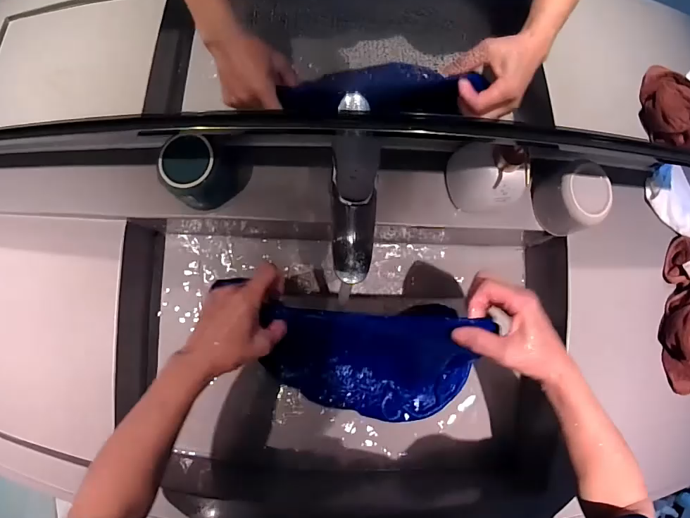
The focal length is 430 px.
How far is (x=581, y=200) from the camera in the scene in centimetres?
44.2

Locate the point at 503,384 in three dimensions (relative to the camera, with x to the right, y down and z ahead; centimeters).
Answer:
(26.5, 20.8, 66.3)

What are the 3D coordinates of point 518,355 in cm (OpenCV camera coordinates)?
(17.0, 9.5, 39.1)

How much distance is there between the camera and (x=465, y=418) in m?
0.661

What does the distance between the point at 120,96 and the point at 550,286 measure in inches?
27.37

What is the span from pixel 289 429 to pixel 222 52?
0.536 m

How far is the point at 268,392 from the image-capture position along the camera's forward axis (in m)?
0.636

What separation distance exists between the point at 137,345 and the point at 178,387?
307 millimetres

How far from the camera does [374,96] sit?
642 millimetres

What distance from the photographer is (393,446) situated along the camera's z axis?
2.102 feet

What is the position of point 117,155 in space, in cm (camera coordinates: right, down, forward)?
(-33.1, -15.0, 56.0)

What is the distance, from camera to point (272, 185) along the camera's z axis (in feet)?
1.713

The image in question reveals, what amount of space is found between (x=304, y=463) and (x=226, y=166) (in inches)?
17.66

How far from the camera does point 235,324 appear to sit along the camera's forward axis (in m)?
0.411

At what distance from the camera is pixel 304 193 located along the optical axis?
1.711ft

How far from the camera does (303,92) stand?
643mm

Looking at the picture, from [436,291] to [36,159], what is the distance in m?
0.664
